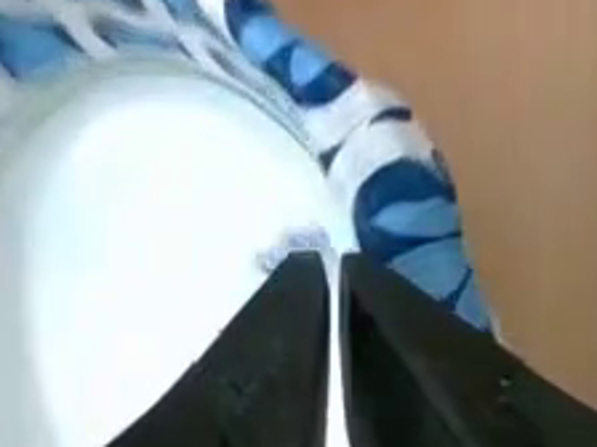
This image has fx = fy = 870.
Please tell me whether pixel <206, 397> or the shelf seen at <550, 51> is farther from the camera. The shelf seen at <550, 51>, it's more distant.
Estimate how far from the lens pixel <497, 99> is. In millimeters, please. Around 201 millimeters.
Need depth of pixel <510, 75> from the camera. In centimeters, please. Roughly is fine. Somewhere near 20 centimeters.
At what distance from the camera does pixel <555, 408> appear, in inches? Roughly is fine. Pixel <555, 408> sits about 3 inches away.
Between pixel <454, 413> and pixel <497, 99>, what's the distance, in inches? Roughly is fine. Straight line: 6 inches.
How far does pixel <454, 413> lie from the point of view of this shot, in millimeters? Depth: 68 millimeters.
